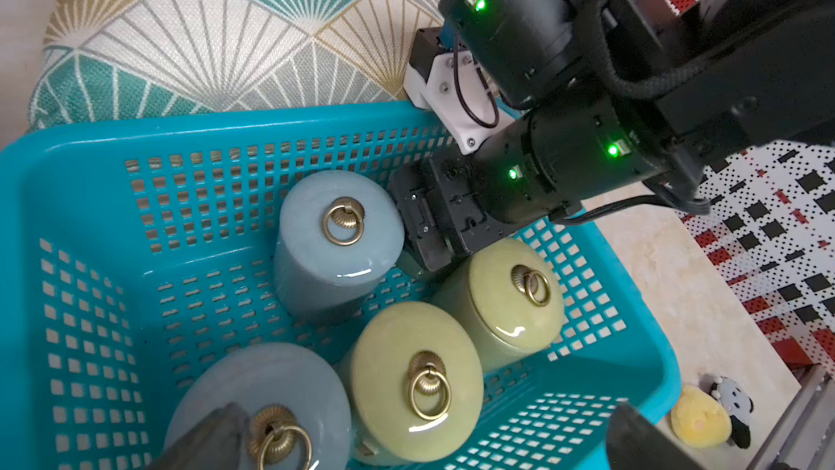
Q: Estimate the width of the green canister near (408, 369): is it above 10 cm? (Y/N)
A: N
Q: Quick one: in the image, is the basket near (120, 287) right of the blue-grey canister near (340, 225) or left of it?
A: left
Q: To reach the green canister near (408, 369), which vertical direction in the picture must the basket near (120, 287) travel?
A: down
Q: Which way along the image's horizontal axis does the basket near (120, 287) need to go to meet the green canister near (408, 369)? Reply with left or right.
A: right
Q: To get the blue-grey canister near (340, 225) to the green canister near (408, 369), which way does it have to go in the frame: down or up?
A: down
